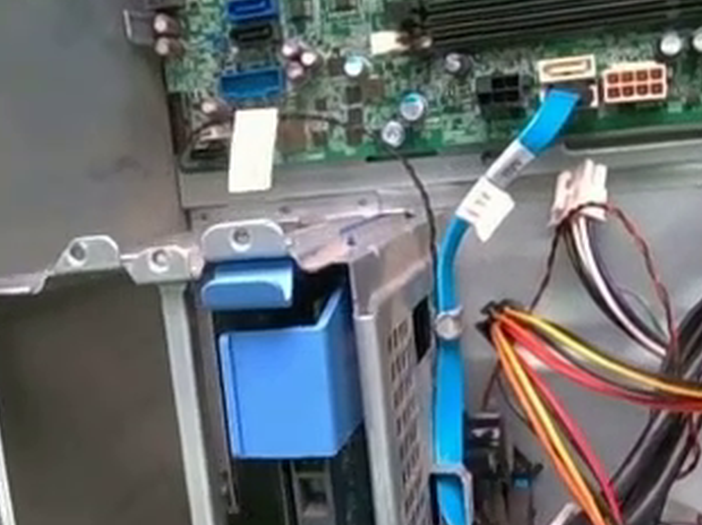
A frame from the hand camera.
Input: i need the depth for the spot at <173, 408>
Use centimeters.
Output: 31.8
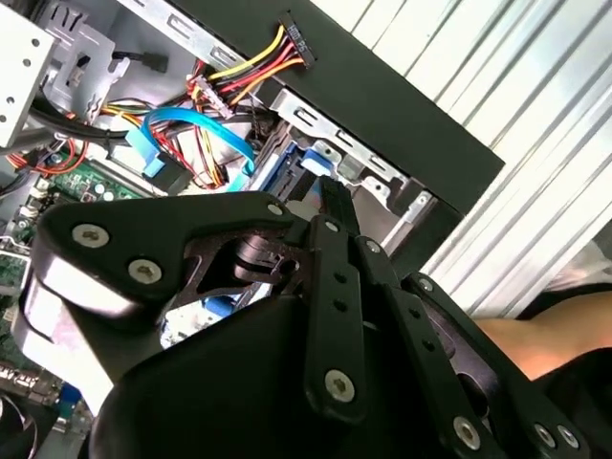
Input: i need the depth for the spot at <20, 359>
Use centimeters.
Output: 38.9
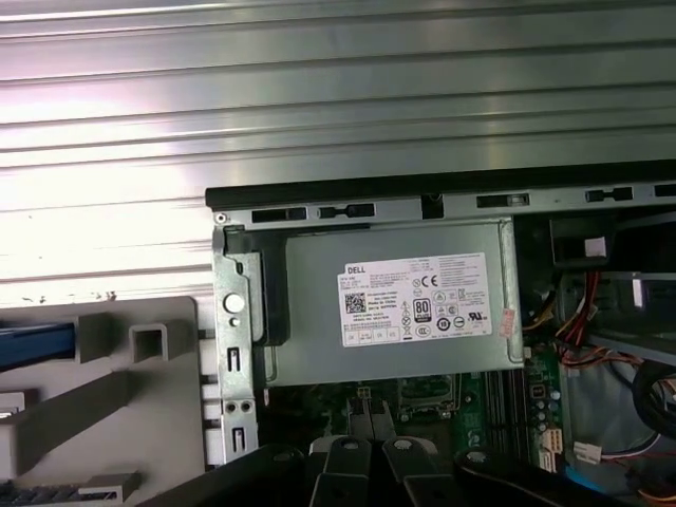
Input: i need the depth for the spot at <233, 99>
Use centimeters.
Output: 38.1
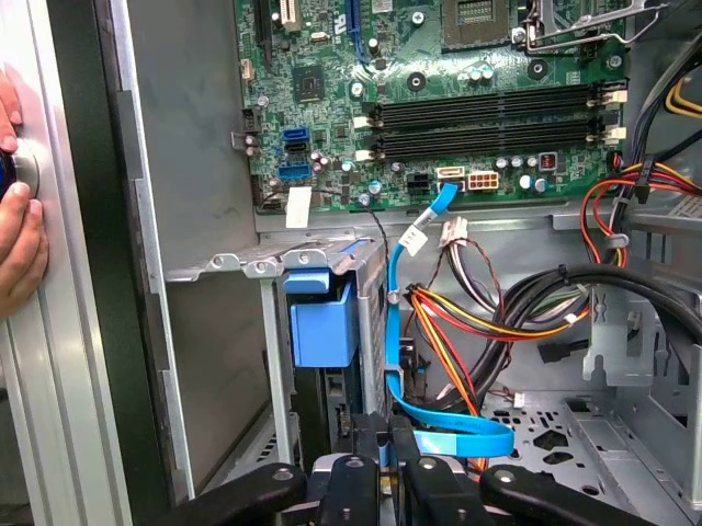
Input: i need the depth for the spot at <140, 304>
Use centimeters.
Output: 16.8
